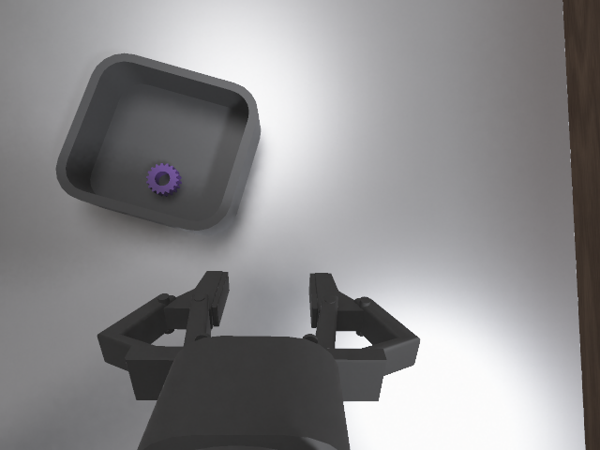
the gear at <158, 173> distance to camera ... 0.27m
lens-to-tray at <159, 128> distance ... 0.28m
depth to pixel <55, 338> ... 0.26m
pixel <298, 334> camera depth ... 0.27m
